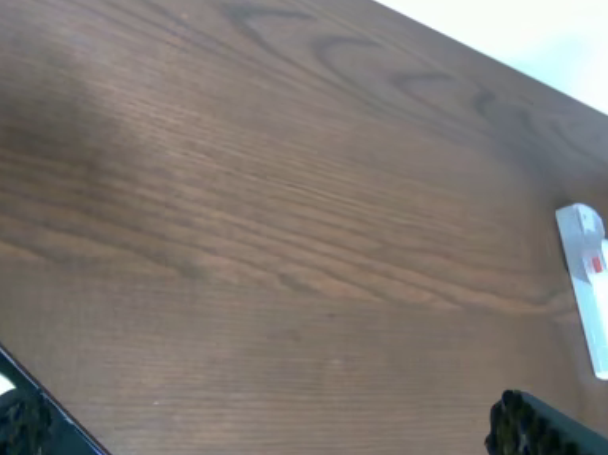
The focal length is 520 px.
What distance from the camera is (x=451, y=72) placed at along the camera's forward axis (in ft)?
2.085

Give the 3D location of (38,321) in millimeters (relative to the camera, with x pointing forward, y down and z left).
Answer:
(288, 54, 154)

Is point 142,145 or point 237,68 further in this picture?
point 237,68

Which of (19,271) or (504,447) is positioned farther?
(19,271)

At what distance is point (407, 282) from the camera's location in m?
0.471

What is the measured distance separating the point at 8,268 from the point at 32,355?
5.3 centimetres

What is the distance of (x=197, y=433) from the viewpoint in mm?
319

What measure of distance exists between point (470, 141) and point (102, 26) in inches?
16.31

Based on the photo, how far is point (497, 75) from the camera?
0.697 metres

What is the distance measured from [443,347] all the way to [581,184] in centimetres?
39.8

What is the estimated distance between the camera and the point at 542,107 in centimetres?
74.1

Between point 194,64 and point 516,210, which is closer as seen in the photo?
point 194,64

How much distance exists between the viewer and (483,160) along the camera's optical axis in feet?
1.999

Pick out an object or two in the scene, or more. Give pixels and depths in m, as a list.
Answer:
- socket [596,294]: 0.603 m

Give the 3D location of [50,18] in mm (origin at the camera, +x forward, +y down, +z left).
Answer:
(356, -149, 181)

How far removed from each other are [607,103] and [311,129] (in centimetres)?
60.6

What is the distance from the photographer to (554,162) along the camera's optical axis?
27.74 inches

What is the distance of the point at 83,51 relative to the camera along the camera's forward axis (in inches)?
14.28
